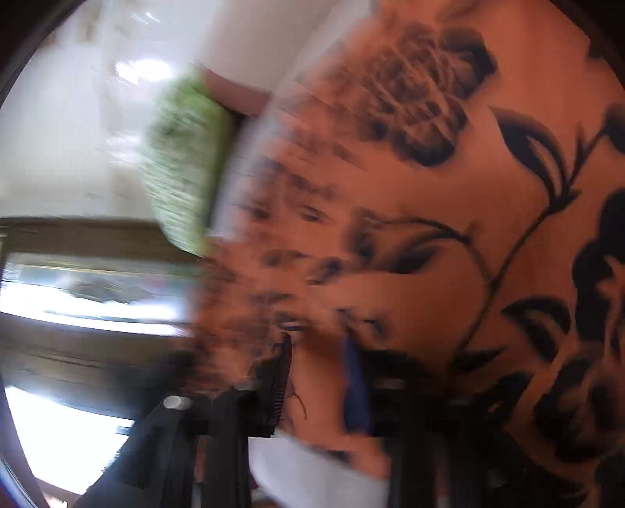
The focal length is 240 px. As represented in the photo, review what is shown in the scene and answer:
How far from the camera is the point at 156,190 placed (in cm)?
47.7

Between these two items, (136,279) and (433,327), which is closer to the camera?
(433,327)

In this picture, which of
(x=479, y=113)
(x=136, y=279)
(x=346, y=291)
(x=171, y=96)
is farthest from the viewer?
(x=136, y=279)

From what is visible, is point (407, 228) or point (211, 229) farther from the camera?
point (211, 229)

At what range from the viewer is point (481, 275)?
6.2cm

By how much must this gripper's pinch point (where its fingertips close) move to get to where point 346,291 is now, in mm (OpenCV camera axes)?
(13, -28, -18)

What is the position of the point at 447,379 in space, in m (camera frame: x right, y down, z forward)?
(0.043, 0.035, 0.065)

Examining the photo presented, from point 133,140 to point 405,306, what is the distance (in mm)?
1134

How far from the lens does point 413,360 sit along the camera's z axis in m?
0.076

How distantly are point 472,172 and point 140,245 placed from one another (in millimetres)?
1342

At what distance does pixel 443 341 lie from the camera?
0.070 meters

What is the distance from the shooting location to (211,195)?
0.554 metres

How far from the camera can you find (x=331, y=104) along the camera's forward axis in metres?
0.141

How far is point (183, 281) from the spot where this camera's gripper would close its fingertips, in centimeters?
115.6

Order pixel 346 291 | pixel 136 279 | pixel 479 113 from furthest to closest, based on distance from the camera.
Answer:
pixel 136 279, pixel 346 291, pixel 479 113

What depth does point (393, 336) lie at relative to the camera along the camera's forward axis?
0.286 feet

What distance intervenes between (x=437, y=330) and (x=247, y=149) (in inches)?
20.82

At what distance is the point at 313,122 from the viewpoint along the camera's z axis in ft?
0.511

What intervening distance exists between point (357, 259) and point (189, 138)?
44.3cm

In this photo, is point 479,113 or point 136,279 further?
point 136,279

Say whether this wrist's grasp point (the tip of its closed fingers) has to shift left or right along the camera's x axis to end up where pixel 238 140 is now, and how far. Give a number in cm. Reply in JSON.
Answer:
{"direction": "left", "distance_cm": 19.7}

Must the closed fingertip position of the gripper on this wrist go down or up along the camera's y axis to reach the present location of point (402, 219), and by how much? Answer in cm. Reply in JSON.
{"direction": "up", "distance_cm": 5.9}

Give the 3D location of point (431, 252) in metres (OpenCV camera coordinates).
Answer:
(0.042, -0.007, 0.079)

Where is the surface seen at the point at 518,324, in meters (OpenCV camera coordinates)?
(0.059, 0.015, 0.050)

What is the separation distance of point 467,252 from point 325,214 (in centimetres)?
8.4

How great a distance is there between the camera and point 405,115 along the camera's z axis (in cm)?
9.3
